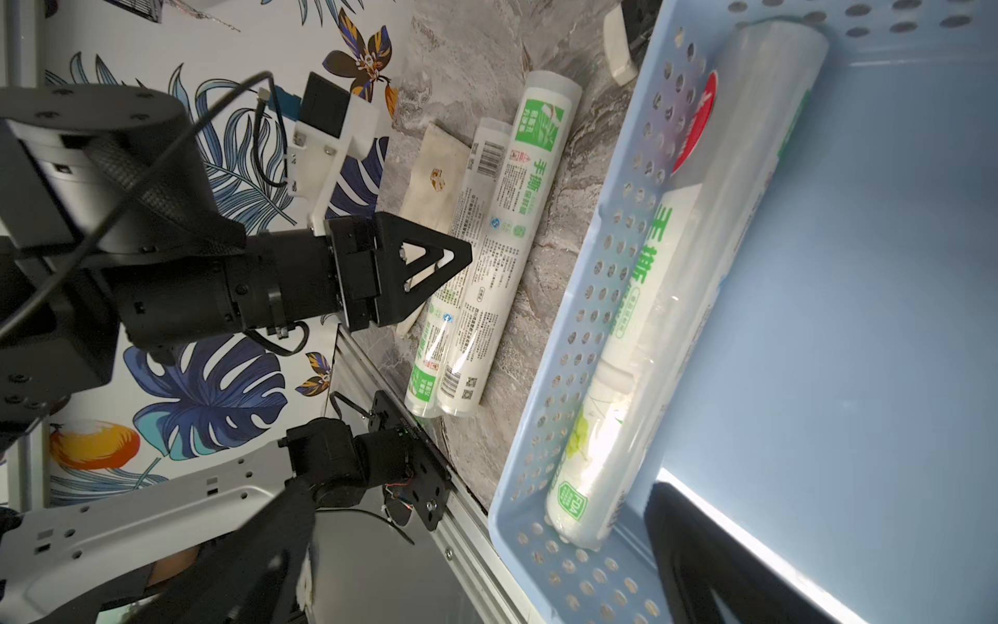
> From what the wrist cam shows, up or down to be dead-on the light blue basket near 885,187?
Up
> my fingertips and the green label near 542,115: how far apart?
0.295 metres
> Advance the TCP 0.2 metres along its approach direction: would it remain short of the light blue basket near 885,187?
No
